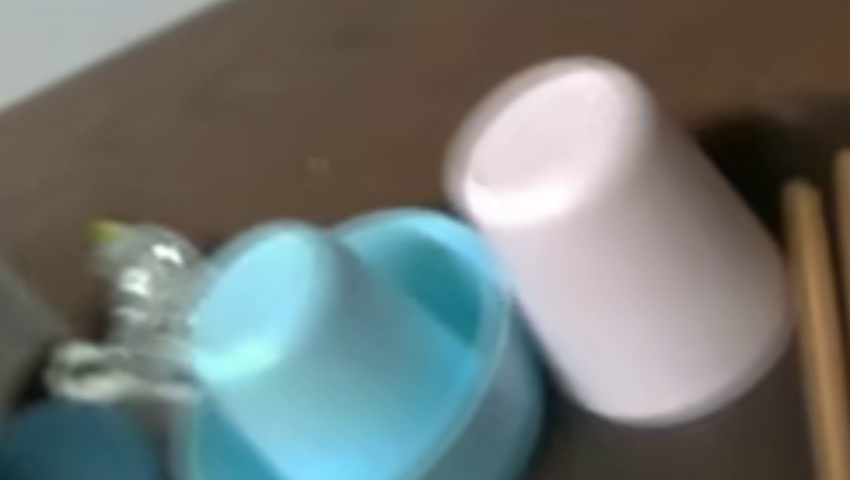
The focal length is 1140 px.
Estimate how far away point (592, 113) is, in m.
0.29
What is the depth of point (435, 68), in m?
0.51
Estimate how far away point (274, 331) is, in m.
0.31
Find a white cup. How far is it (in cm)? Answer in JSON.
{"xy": [627, 240], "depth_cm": 28.6}
